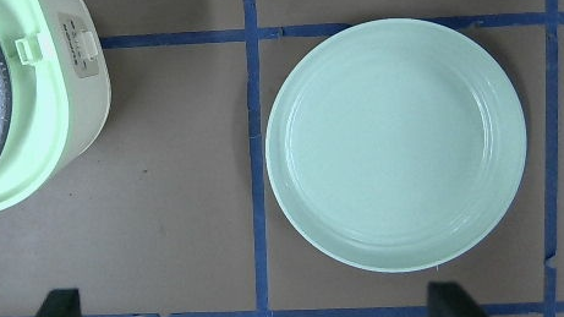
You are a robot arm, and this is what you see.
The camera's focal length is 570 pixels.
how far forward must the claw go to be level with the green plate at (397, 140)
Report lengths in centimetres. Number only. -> 30
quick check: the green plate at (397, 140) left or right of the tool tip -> right
